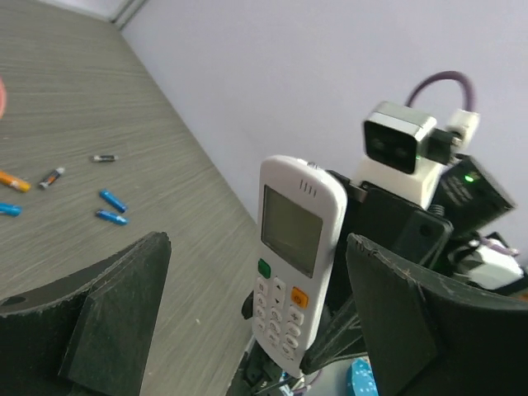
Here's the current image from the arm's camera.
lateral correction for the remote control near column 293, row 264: Right
